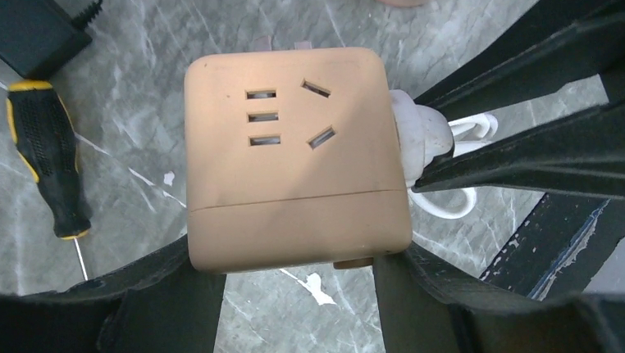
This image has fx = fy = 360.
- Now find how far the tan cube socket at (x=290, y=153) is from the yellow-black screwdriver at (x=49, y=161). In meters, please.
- 0.157 meters
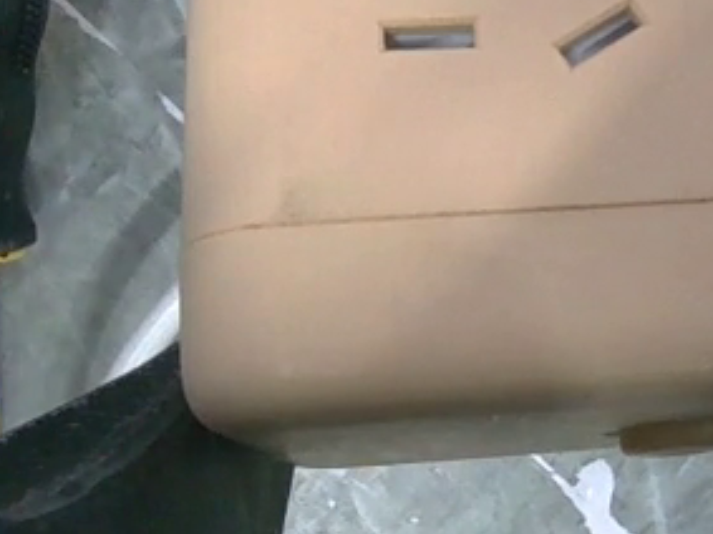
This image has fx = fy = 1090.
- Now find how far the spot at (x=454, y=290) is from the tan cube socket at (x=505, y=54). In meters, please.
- 0.020 meters
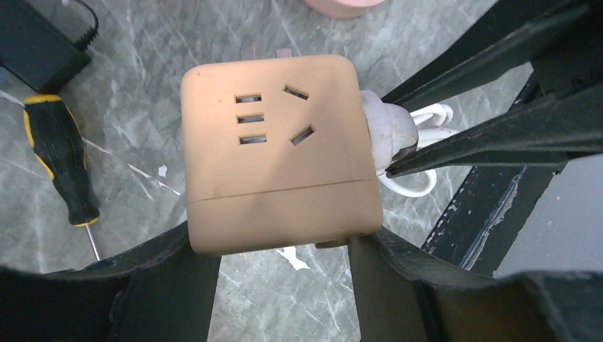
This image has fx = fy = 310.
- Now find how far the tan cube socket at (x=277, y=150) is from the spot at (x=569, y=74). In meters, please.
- 0.125 meters
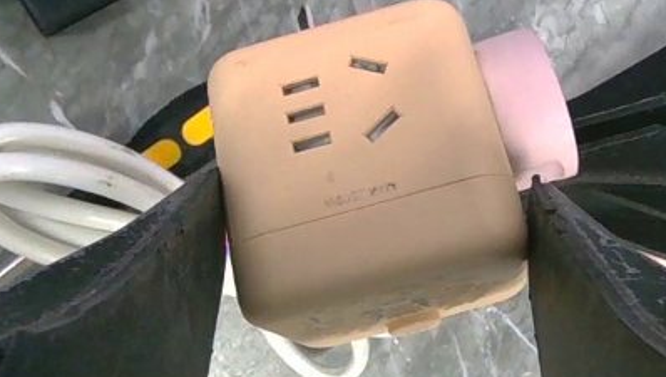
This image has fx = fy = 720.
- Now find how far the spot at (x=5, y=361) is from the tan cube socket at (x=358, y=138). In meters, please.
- 0.073 meters
